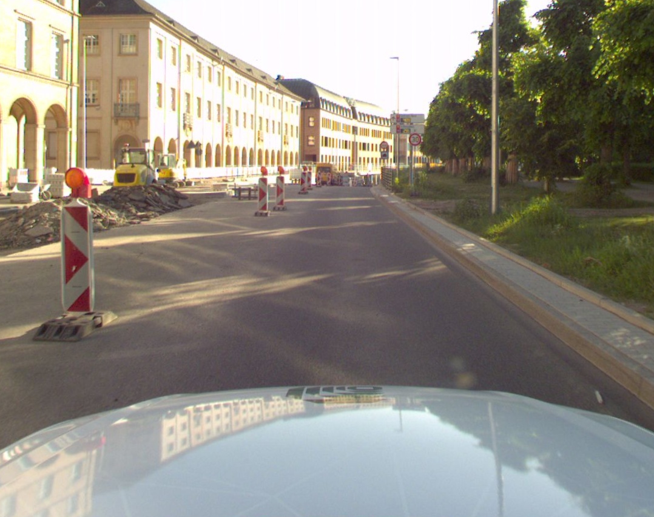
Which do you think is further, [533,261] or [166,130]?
[166,130]

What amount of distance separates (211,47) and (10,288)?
67.4 m

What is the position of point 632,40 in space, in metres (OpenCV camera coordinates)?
(7.52, -5.28, 13.80)

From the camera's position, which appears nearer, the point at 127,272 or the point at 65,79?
the point at 127,272

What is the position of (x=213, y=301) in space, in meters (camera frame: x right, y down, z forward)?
(-1.27, 0.45, 6.76)

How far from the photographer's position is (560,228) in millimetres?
10197

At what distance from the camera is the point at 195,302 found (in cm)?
679

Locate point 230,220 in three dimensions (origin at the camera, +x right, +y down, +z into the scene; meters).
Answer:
(-2.71, -1.09, 16.62)

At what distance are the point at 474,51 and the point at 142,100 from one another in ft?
84.8

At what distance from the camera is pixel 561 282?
6894 millimetres

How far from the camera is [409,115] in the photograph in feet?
99.1

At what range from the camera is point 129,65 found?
4501cm

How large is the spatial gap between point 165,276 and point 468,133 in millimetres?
36656

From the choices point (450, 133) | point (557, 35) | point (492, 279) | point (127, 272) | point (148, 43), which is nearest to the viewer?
point (492, 279)

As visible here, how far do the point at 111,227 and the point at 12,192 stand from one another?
15692 millimetres

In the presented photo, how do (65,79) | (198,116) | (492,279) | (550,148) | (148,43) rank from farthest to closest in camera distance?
(198,116), (148,43), (65,79), (550,148), (492,279)

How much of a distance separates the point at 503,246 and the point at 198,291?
4.90 meters

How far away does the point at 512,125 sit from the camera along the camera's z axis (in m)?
27.1

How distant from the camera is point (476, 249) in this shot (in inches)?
387

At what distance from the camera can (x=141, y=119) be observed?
45.6 meters

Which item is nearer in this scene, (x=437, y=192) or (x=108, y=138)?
(x=437, y=192)

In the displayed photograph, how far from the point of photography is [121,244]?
11.8 meters

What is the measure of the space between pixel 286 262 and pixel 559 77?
14.8 m
